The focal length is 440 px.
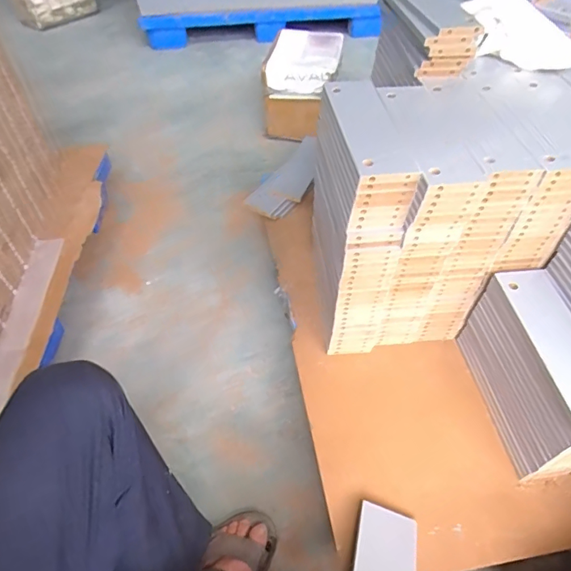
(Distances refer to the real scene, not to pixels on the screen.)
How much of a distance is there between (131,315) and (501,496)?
82.2 cm

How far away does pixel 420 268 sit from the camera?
686 millimetres

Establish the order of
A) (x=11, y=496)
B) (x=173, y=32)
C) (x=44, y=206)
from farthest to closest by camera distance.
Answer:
(x=173, y=32), (x=44, y=206), (x=11, y=496)

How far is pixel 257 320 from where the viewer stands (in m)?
1.027

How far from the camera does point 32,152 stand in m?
1.025

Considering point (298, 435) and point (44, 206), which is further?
point (44, 206)

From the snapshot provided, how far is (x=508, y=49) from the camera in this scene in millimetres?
769

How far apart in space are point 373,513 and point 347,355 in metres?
0.282

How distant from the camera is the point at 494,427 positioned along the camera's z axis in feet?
2.374

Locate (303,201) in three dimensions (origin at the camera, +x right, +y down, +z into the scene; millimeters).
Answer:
(43, -199, 1069)

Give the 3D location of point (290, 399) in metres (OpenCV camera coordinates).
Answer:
(0.011, 0.235, 0.899)

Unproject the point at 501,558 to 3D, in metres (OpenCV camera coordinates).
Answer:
(0.302, 0.382, 0.600)

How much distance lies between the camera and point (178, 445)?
2.758 ft

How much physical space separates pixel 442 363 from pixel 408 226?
1.026ft

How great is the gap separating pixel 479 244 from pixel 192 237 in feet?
2.830

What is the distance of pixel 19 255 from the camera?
0.927 metres

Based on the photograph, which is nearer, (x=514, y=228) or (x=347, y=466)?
(x=514, y=228)

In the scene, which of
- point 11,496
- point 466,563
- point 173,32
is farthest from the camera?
point 173,32

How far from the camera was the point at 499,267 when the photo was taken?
70.2 centimetres

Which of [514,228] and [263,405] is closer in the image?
[514,228]

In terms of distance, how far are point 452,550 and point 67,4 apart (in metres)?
2.309

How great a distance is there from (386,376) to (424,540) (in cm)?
26.9

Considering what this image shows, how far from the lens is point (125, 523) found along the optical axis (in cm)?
45.4
